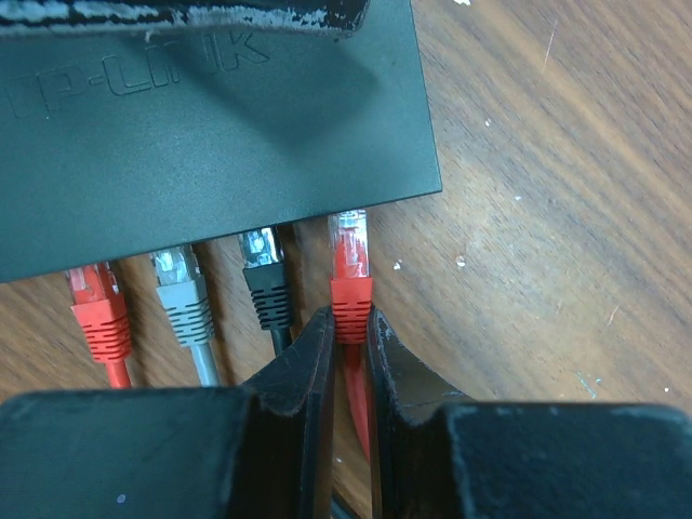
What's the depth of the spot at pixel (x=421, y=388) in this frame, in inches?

Around 3.2 in.

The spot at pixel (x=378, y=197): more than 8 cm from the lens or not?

Yes

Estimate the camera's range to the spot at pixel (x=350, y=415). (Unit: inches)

Roughly 6.2 in from the viewpoint.

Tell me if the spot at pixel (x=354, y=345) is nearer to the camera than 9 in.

Yes

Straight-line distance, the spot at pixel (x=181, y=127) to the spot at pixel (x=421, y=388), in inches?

About 3.7 in.

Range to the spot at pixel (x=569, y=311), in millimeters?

Somewhere near 150 mm.

